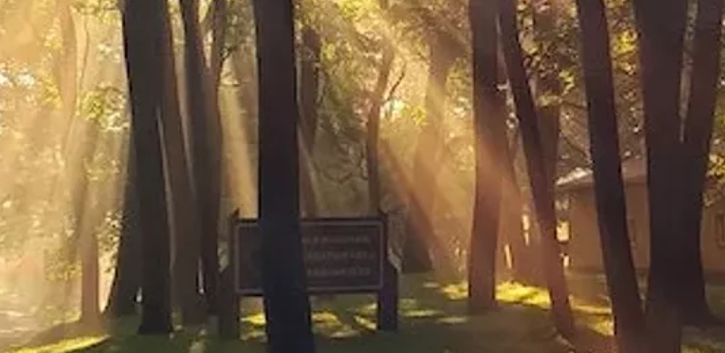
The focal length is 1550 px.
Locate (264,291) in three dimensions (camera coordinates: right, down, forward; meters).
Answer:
(-0.84, 0.99, 13.48)

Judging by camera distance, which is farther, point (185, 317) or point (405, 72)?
point (405, 72)

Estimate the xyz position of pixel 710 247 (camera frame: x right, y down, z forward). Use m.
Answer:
(9.72, 1.99, 42.74)

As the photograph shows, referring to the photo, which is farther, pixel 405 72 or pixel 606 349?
pixel 405 72

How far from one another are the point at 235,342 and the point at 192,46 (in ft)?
22.6

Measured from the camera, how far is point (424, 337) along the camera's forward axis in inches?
786

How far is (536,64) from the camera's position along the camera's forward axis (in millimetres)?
25737

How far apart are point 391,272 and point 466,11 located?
32.0 feet

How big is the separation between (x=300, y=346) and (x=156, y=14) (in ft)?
33.0

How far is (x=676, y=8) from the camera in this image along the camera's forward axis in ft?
46.0

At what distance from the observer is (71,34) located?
35802mm

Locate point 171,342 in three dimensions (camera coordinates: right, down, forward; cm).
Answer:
(-251, 220, 2078)

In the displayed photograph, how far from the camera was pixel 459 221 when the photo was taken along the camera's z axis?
56.8 m

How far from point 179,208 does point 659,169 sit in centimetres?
1334

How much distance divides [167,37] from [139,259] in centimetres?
599

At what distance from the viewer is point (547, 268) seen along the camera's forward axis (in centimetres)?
1889

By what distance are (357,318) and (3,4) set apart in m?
17.7

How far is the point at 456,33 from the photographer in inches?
1203

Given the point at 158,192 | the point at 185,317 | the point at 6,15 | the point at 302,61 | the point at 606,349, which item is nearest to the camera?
the point at 606,349

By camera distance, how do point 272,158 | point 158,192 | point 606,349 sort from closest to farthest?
point 272,158, point 606,349, point 158,192

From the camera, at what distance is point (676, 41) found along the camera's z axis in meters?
13.9

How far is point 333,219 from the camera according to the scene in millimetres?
19615
